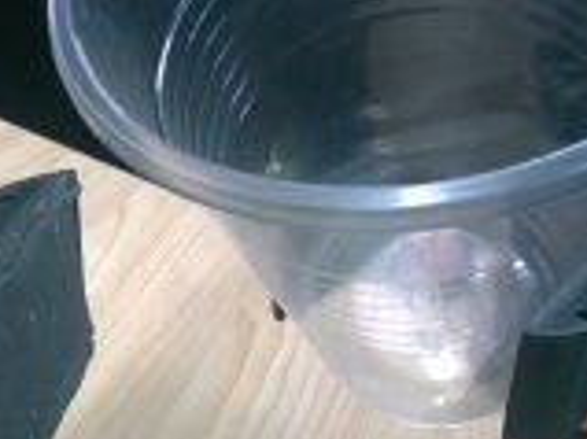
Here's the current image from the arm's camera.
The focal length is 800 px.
(1) Can you see whether the surface at 540,311 or the surface at 142,415 is farther from the camera? Reply in plain English.
Solution: I think the surface at 142,415.
(2) Could you estimate how far the surface at 49,267 is from the camera in millimetres? Reply in plain English.
Solution: I'd estimate 92 mm.
(3) From where the camera stands, is the surface at 38,90 or the surface at 496,355 closer? Reply in plain English.
Solution: The surface at 496,355 is closer.
(4) Could you estimate how far the surface at 1,94 is from the camera in millimetres? Reply in plain English.
Solution: It's about 1463 mm away.
